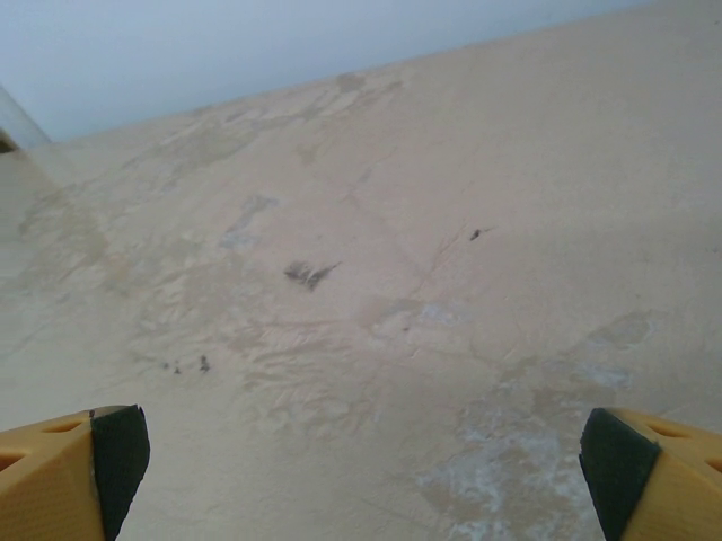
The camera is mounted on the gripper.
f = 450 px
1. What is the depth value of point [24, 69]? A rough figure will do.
58cm
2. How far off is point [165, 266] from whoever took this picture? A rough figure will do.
31cm
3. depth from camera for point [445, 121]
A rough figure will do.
33cm
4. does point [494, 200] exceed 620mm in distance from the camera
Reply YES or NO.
NO
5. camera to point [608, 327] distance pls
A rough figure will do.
19cm
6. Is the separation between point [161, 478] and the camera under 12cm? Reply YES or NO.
NO
